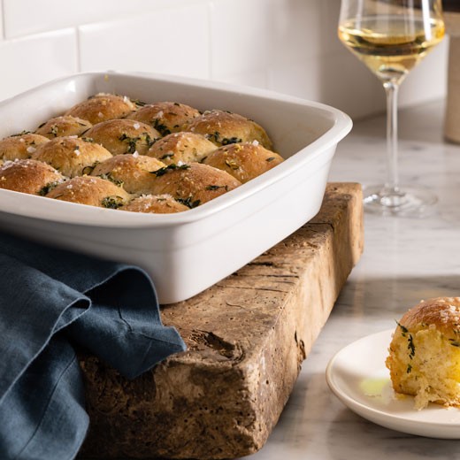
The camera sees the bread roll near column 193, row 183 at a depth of 44.6 in.
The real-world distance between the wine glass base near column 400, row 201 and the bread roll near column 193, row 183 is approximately 16.6 in.
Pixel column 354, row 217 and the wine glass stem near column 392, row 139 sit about 9.5 in from each other.
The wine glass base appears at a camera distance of 59.2 in.
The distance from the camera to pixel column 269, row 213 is 44.3 in.
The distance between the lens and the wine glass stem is 59.2 in.
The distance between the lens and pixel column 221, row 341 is 41.0 in.
